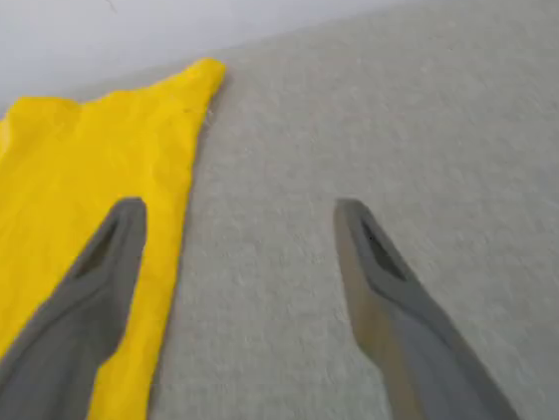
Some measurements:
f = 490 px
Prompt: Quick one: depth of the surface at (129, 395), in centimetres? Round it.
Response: About 20 cm.

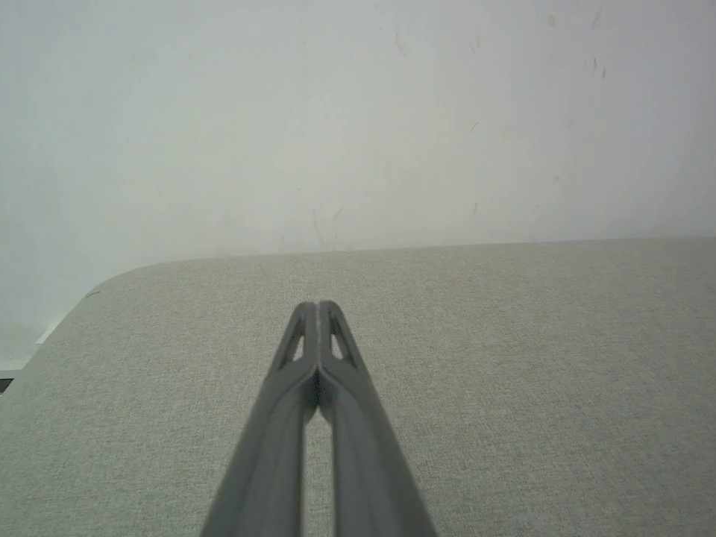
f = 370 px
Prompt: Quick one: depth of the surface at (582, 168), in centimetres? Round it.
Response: About 62 cm.

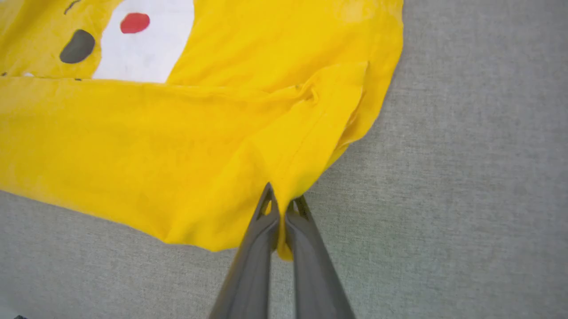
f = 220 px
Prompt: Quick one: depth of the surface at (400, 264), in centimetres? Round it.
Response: About 12 cm.

